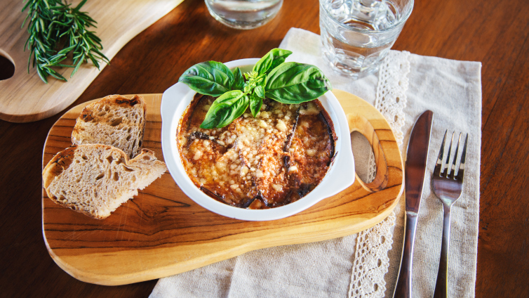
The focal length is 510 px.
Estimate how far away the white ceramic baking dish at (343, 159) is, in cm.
39.7
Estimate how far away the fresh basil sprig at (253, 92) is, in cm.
40.8
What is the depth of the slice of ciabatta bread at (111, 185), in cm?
42.0
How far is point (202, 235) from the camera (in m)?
0.42
